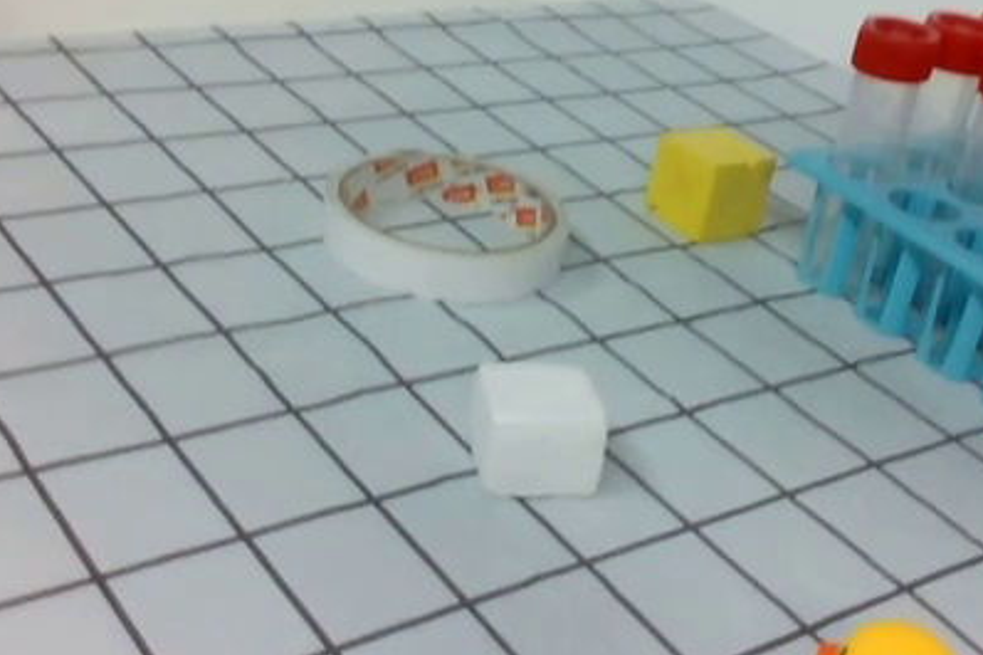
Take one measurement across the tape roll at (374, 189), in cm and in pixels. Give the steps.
Physical span ≈ 8.9 cm
Opposite edges: (326, 209), (565, 246)
Span in the image = √((565 - 326)² + (246 - 209)²) = 242 px
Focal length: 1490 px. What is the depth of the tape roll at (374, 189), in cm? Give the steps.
Depth = focal length · physical span / span in the image = 1490 · 8.9 / 242 = 54.8 cm
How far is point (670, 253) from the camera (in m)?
0.589
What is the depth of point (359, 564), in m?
0.393
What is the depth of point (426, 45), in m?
0.761
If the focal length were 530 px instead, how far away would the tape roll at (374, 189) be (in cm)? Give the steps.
Depth = focal length · physical span / span in the image = 530 · 8.9 / 242 = 19.5 cm
